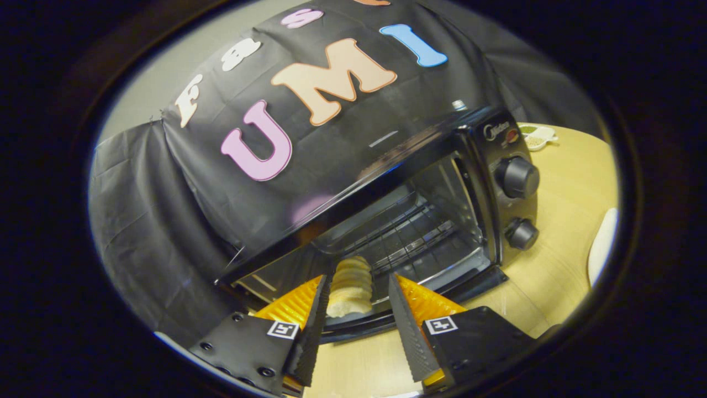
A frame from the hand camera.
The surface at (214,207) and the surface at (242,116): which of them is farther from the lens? The surface at (214,207)
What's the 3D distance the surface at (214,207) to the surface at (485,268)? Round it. 97 cm
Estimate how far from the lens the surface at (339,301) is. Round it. 17 cm
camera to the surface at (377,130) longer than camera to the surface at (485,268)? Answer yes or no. Yes
